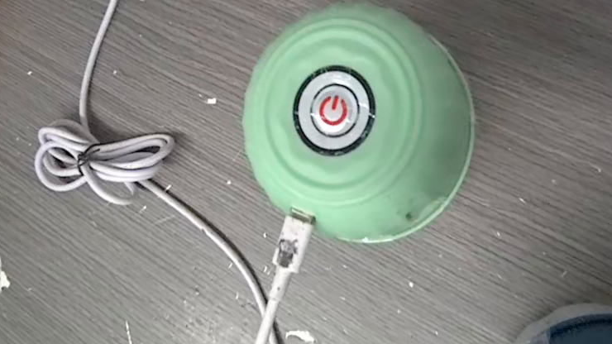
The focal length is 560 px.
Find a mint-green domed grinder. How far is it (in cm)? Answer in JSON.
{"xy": [356, 101], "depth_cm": 18.9}
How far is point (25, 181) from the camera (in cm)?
36.7
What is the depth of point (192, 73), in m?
0.340
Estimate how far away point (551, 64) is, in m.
0.278
